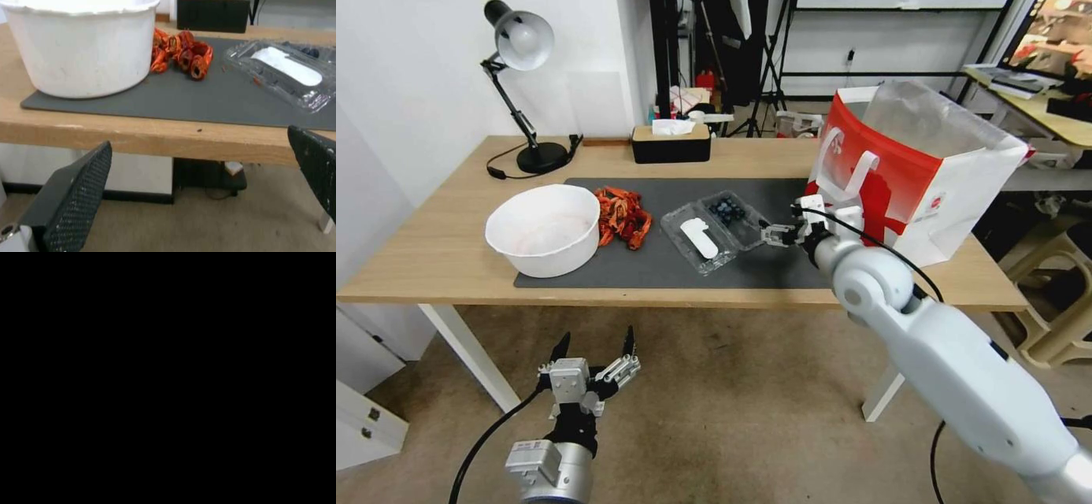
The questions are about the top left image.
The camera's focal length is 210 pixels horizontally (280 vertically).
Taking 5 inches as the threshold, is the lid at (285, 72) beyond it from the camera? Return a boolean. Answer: True
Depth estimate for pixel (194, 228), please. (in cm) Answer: 107.1 centimeters
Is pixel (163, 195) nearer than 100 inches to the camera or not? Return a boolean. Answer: True
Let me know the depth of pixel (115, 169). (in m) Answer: 1.138 meters
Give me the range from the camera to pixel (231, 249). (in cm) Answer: 99.5 centimeters
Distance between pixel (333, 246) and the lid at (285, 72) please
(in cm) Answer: 107.5 centimeters
